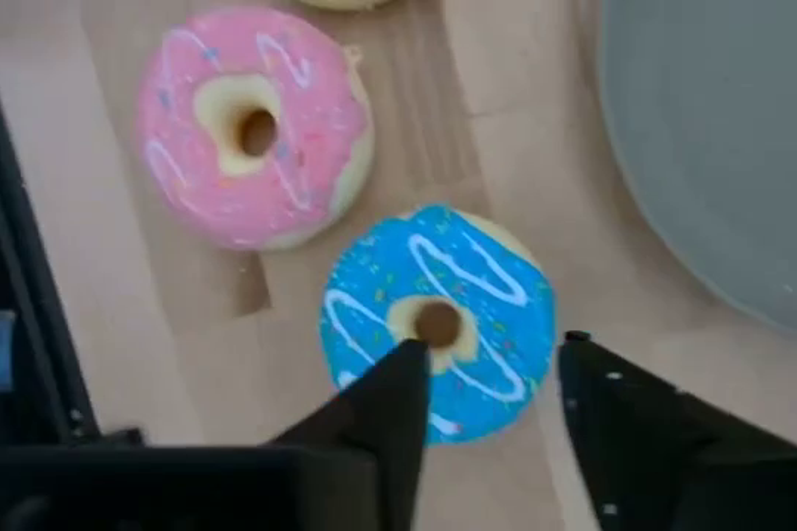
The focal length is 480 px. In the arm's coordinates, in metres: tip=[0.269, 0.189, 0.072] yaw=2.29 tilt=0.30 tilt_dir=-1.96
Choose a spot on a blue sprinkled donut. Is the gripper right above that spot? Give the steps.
Blue sprinkled donut: at (427, 258)
Spot straight below the gripper: (500, 312)
Error right in the image ≈ -0.024 m
Error up in the image ≈ 0.017 m
Image right, in the arm's axes = (cos(yaw), sin(yaw)) = (cos(2.29), sin(2.29)) = (-0.659, 0.752)
Image up, in the arm's axes = (-sin(yaw), cos(yaw)) = (-0.752, -0.659)
Move = error right × image right + error up × image up = -0.024 × (-0.659, 0.752) + 0.017 × (-0.752, -0.659) = (0.003, -0.029) m
New position = tip + move = (0.269, 0.189) + (0.003, -0.029) = (0.272, 0.160) m
Distance to move = √(0.003² + (-0.029)²) = 0.029 m
Lined up (within 0.02 m)? 0.029 ≥ 0.02, so no
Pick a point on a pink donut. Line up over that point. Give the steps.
Pink donut: at (247, 65)
Spot straight below the gripper: (500, 312)
Error right in the image ≈ -0.082 m
Error up in the image ≈ 0.080 m
Image right, in the arm's axes = (cos(yaw), sin(yaw)) = (cos(2.29), sin(2.29)) = (-0.659, 0.752)
Image up, in the arm's axes = (-sin(yaw), cos(yaw)) = (-0.752, -0.659)
Move = error right × image right + error up × image up = -0.082 × (-0.659, 0.752) + 0.080 × (-0.752, -0.659) = (-0.006, -0.114) m
New position = tip + move = (0.269, 0.189) + (-0.006, -0.114) = (0.263, 0.075) m
Distance to move = √((-0.006)² + (-0.114)²) = 0.114 m
Lined up to begin with (within 0.02 m)? 0.114 ≥ 0.02, so no
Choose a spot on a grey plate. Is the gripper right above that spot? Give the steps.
Grey plate: at (762, 89)
Spot straight below the gripper: (500, 312)
Error right in the image ≈ 0.089 m
Error up in the image ≈ 0.076 m
Image right, in the arm's axes = (cos(yaw), sin(yaw)) = (cos(2.29), sin(2.29)) = (-0.659, 0.752)
Image up, in the arm's axes = (-sin(yaw), cos(yaw)) = (-0.752, -0.659)
Move = error right × image right + error up × image up = 0.089 × (-0.659, 0.752) + 0.076 × (-0.752, -0.659) = (-0.116, 0.017) m
New position = tip + move = (0.269, 0.189) + (-0.116, 0.017) = (0.153, 0.206) m
Distance to move = √((-0.116)² + 0.017²) = 0.117 m
Lined up (within 0.02 m)? 0.117 ≥ 0.02, so no
